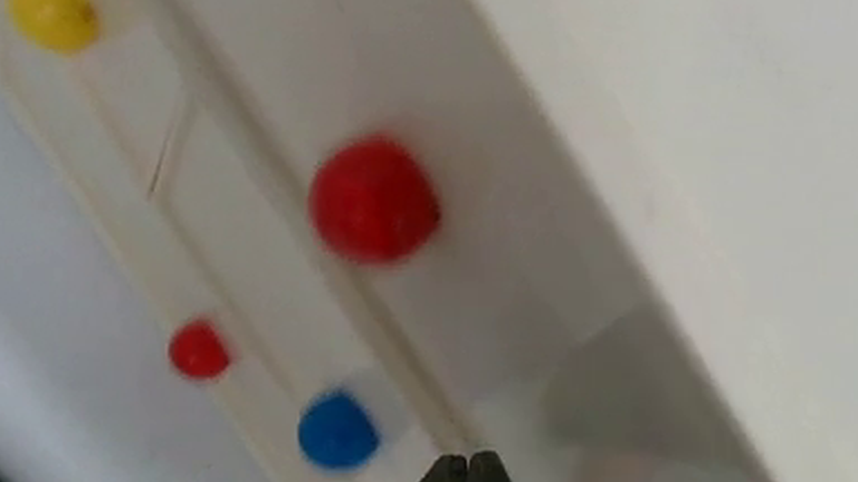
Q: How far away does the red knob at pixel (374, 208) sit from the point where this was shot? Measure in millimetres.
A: 123 millimetres
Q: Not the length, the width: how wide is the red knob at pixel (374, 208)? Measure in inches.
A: 0.7 inches
